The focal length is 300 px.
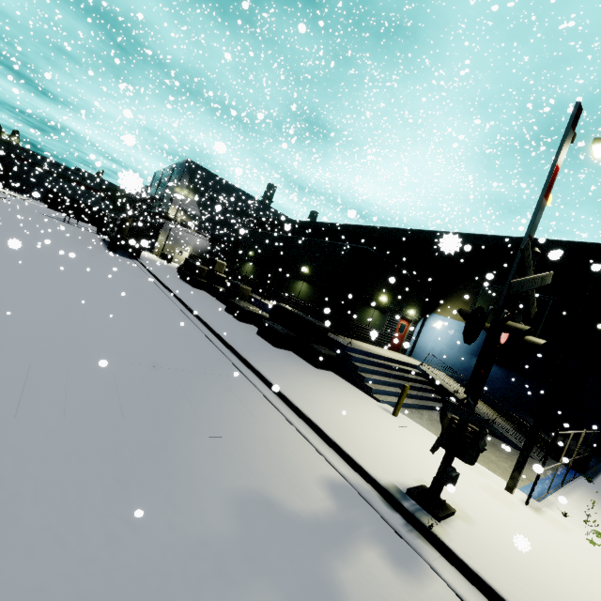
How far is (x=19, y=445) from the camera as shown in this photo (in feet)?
12.6

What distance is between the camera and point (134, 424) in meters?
5.11

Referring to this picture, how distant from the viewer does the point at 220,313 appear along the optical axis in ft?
57.5

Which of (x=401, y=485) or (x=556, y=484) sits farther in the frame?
(x=556, y=484)

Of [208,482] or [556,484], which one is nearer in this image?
[208,482]

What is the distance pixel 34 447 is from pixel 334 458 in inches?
202

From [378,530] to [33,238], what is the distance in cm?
2466

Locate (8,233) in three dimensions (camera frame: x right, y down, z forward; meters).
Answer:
(-17.44, -4.01, 17.97)

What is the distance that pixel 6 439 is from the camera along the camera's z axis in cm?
386

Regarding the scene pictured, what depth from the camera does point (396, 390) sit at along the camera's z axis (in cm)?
1345

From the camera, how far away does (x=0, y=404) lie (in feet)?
14.4

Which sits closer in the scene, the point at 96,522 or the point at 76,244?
the point at 96,522

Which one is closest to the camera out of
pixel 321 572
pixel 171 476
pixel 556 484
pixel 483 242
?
pixel 321 572

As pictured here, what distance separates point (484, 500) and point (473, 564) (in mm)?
2905

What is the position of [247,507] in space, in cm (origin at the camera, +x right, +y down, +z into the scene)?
(-76, 295, 429)

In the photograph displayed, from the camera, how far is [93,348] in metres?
7.34

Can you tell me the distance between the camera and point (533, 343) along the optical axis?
557 cm

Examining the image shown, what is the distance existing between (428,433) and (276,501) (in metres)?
7.46

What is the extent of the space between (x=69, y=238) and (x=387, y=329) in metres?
28.4

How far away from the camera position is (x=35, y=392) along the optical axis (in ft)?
16.2

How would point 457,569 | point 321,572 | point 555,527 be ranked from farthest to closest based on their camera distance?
point 555,527 > point 457,569 > point 321,572

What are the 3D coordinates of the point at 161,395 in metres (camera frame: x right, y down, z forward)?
(-2.95, 2.03, 6.41)

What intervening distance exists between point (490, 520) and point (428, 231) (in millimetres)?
19702
